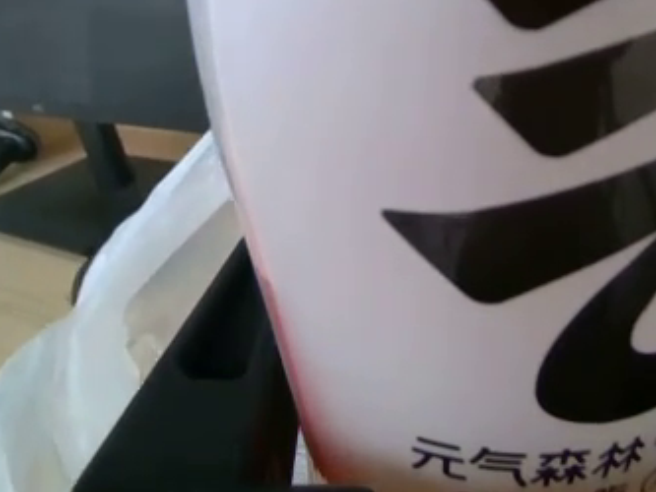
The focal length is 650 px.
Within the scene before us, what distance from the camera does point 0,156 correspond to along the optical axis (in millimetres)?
869

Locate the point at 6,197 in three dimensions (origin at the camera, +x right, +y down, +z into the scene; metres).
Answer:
(-0.349, -0.055, 0.780)

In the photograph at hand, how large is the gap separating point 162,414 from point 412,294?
0.123 ft

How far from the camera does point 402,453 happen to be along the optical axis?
75 millimetres

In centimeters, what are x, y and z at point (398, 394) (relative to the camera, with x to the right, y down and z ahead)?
(0.8, 1.6, 6.9)

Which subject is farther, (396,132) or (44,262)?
(44,262)

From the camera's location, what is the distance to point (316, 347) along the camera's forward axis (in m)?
0.07

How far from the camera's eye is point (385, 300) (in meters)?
0.06

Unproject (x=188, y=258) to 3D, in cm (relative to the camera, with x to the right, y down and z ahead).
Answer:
(-9.2, 0.8, 46.3)

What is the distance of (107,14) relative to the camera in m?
0.60

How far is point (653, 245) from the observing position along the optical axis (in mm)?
54

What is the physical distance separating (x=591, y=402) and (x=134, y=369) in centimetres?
38.7

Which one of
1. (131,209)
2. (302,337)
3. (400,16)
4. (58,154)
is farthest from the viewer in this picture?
(58,154)

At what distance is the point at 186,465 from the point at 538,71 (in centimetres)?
5.6

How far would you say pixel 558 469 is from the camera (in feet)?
0.23

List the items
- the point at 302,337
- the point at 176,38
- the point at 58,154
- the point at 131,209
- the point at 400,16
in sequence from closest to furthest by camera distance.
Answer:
the point at 400,16, the point at 302,337, the point at 176,38, the point at 131,209, the point at 58,154

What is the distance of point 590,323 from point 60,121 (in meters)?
0.95

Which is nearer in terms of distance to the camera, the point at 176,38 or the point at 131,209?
the point at 176,38

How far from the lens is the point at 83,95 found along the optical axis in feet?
2.10

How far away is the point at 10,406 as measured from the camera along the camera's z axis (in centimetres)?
32.7

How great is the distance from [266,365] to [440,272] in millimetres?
37

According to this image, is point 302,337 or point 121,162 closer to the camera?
point 302,337

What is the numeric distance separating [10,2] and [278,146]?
0.73 metres
